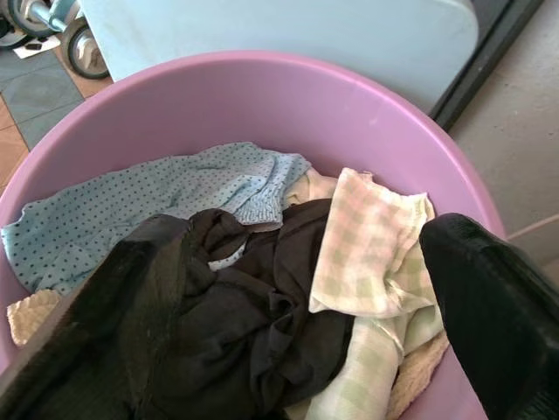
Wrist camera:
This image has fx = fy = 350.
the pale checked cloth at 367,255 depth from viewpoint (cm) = 24.7
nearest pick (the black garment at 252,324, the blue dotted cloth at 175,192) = black garment
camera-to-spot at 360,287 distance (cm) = 22.3
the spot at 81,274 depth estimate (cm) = 22.5
